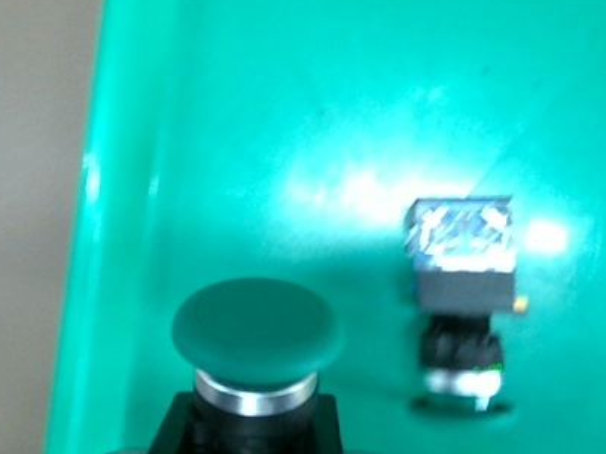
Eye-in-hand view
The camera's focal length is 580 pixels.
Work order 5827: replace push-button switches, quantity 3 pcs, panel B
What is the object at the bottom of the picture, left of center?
A green mushroom-head push button
Verify: the green-capped button located at <256, 335> has smaller depth from the camera than pixel <530, 40>.
yep
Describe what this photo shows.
A blurry view of a shiny green tray holding a push-button switch with a black body and metal collar, with a round green button head in the foreground.
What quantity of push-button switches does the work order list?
3 pcs
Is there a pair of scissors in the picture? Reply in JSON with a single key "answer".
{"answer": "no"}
